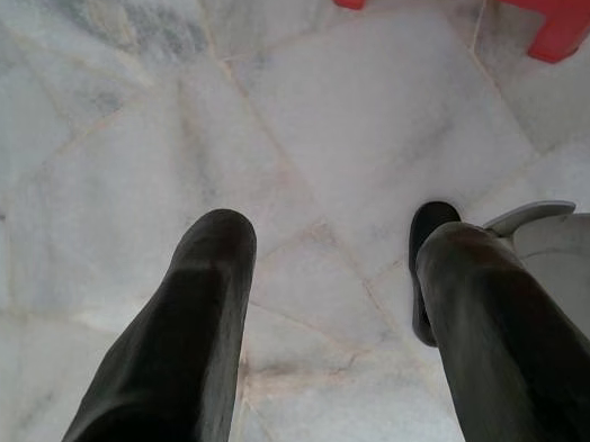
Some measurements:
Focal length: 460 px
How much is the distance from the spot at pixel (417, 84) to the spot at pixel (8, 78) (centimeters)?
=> 61.6 centimeters.
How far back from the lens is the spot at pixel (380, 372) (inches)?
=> 25.0 inches.
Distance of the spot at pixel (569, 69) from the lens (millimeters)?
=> 592 millimeters.
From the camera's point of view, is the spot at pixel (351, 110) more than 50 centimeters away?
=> Yes.
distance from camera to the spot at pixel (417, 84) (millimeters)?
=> 618 millimeters.
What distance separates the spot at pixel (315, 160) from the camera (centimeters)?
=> 64.0 centimeters.
